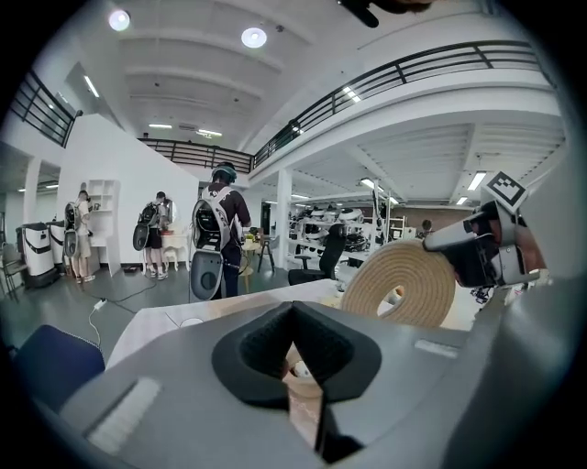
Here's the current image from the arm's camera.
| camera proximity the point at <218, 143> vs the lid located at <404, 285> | lid located at <404, 285> |
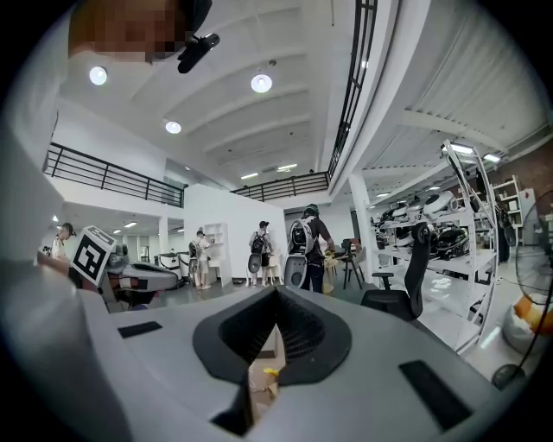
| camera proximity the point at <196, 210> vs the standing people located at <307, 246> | standing people located at <307, 246> |
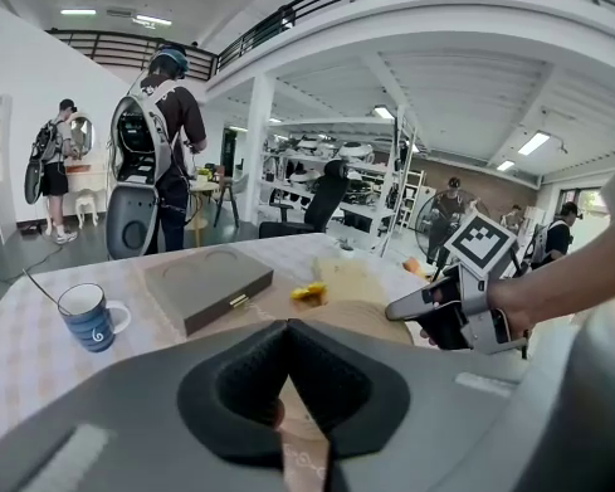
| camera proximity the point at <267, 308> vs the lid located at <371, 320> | lid located at <371, 320> |
